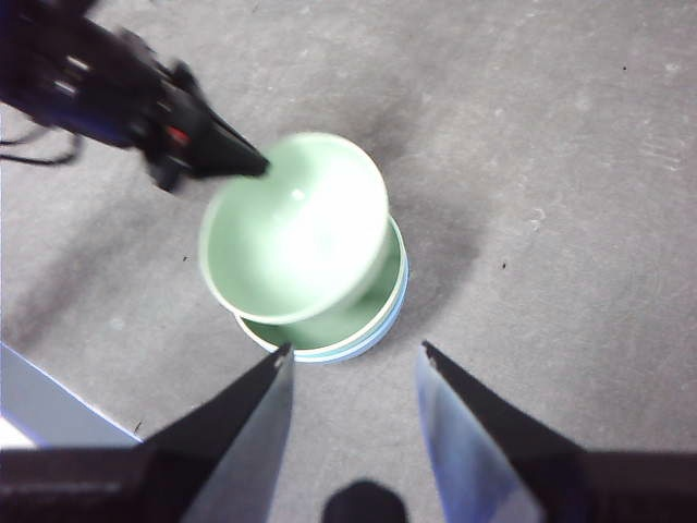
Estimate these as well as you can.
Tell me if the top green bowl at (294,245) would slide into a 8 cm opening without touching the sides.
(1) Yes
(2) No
(2)
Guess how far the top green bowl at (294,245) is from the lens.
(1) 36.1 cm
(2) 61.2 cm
(1)
